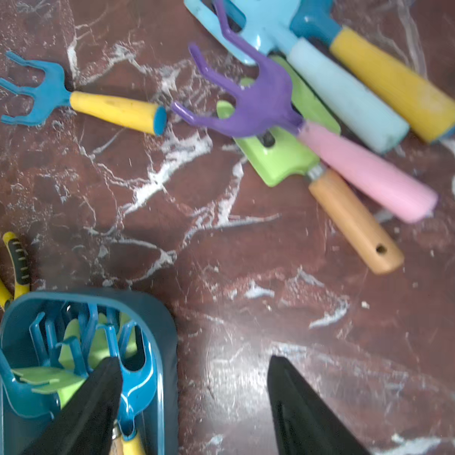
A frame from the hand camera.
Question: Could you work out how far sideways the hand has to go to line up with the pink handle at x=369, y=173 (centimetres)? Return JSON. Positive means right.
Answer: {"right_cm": 12.7}

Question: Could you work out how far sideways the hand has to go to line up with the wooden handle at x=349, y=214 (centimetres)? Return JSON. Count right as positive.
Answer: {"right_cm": 11.6}

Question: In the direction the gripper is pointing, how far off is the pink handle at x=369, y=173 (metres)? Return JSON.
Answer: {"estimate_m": 0.119}

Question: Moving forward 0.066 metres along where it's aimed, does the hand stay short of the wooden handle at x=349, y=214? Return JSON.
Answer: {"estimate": true}

